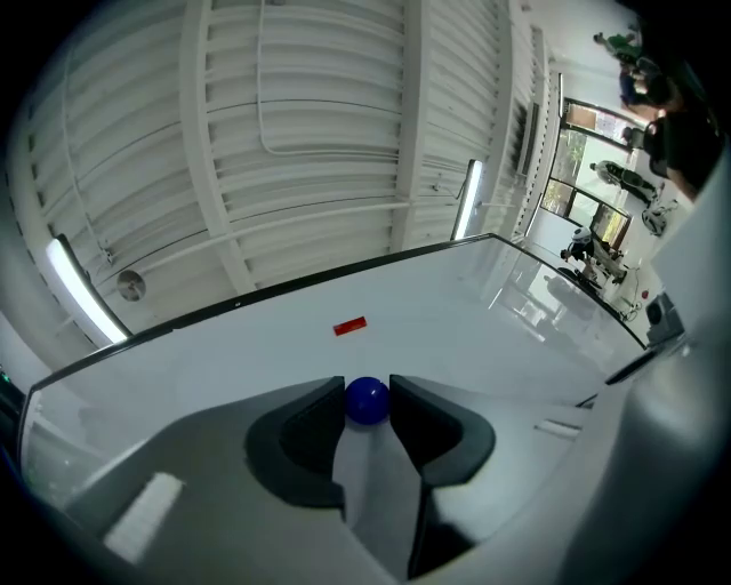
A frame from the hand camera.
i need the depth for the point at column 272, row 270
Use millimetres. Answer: about 1391 millimetres
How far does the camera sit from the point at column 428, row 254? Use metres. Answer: about 0.270 metres
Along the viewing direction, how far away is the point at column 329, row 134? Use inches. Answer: about 37.7 inches
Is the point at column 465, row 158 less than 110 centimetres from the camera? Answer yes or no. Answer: no
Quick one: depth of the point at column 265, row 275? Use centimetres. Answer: about 138.7 centimetres
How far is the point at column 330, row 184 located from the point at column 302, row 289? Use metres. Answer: about 1.325 metres
